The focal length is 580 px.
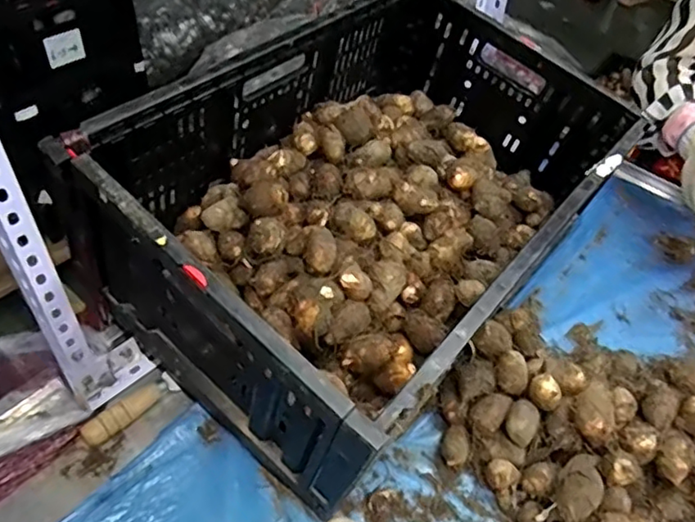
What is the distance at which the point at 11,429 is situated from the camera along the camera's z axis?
604 millimetres

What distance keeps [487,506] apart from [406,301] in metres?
0.237

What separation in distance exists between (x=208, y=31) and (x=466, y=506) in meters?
1.808

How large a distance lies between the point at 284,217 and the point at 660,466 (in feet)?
1.620

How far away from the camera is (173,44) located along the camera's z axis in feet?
6.524

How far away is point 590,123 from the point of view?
2.599 ft

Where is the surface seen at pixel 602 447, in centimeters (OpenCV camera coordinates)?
(26.4, 19.3, 60.2)

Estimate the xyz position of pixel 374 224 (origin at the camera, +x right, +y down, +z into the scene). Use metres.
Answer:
(0.033, -0.044, 0.707)

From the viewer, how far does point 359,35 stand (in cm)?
80.4

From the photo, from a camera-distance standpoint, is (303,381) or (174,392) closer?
(303,381)

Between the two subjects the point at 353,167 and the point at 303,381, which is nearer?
the point at 303,381

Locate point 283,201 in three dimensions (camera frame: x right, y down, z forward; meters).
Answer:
(-0.075, -0.070, 0.688)

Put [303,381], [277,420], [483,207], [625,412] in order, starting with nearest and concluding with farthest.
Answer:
[303,381] < [277,420] < [625,412] < [483,207]

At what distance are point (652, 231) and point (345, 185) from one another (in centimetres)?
52.5

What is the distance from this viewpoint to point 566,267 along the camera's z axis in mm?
851

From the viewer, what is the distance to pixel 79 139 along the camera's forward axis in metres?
0.540

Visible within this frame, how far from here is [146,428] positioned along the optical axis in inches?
25.41

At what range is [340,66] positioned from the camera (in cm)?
82.2

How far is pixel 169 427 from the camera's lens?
64.1 cm

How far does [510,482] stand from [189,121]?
20.31 inches

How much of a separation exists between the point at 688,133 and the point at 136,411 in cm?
79.1

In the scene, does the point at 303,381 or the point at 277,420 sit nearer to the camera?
the point at 303,381

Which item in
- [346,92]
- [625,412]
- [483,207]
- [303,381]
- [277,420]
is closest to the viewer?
[303,381]
